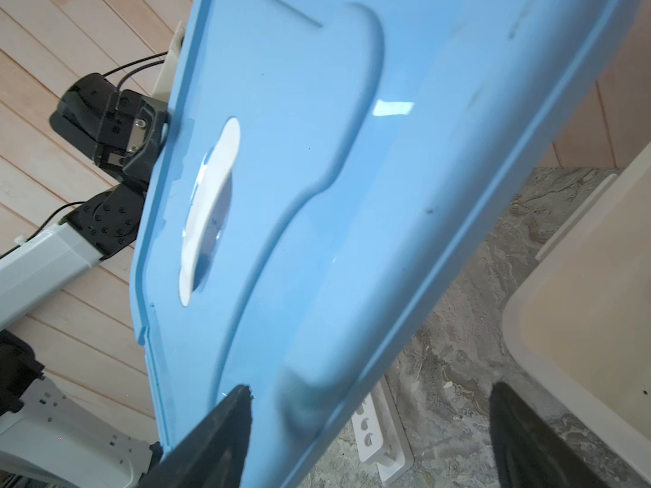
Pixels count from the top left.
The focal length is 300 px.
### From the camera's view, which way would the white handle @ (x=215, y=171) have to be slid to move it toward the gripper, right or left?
right

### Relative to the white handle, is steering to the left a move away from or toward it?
toward

